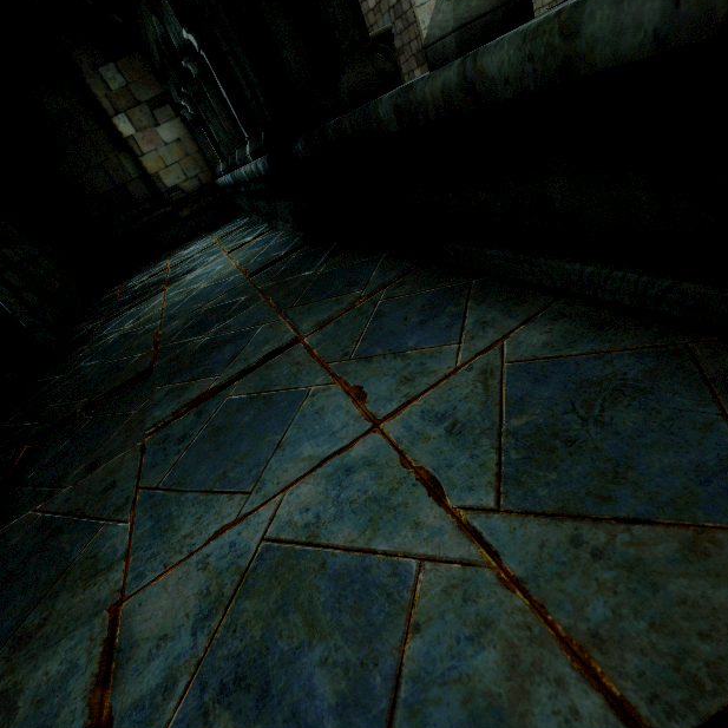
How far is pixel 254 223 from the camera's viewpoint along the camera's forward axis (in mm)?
6761

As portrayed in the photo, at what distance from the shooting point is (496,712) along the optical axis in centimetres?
66

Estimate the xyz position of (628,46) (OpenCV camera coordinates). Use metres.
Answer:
(0.59, -0.71, 0.85)

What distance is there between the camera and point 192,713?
85 centimetres

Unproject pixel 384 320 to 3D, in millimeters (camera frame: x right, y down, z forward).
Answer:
(99, -224, 1930)

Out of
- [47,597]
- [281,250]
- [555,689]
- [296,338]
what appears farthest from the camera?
[281,250]

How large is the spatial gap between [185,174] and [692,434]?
390 inches

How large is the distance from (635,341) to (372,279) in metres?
1.49

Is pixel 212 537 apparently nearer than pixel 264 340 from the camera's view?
Yes

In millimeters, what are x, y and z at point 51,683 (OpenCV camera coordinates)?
(-843, 860, 1004)

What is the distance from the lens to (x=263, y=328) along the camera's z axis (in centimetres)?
242

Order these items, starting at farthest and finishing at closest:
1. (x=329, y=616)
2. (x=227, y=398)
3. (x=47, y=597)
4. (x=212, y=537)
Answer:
(x=227, y=398), (x=47, y=597), (x=212, y=537), (x=329, y=616)

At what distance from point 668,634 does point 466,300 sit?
4.40ft

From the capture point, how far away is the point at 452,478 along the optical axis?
1.05 m

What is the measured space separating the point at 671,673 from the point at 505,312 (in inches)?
46.7

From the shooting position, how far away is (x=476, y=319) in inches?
63.3

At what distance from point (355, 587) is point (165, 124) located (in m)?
9.88

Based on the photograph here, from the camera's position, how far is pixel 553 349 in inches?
50.5

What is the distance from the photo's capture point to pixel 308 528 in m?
1.11

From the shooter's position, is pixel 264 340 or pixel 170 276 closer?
pixel 264 340

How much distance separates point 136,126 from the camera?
772 centimetres

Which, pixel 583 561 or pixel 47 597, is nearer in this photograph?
pixel 583 561

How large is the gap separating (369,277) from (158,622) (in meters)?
1.94
